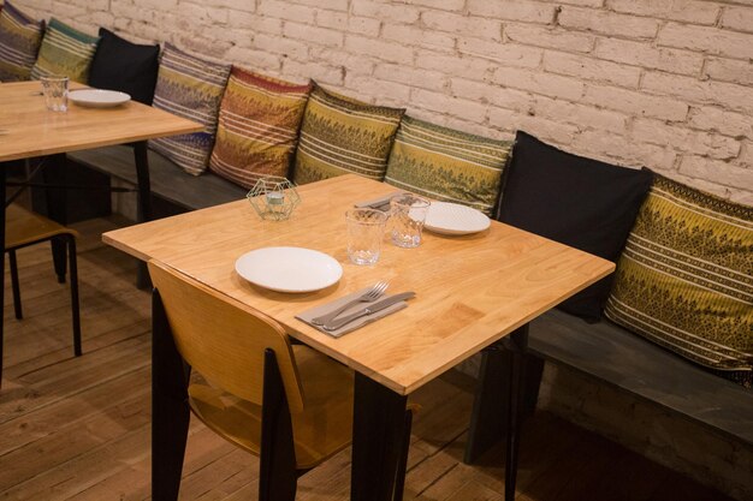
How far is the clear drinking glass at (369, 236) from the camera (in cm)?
197.7
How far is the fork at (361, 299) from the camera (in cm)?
175.1
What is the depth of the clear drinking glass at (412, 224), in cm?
212.5
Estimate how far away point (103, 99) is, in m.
3.131
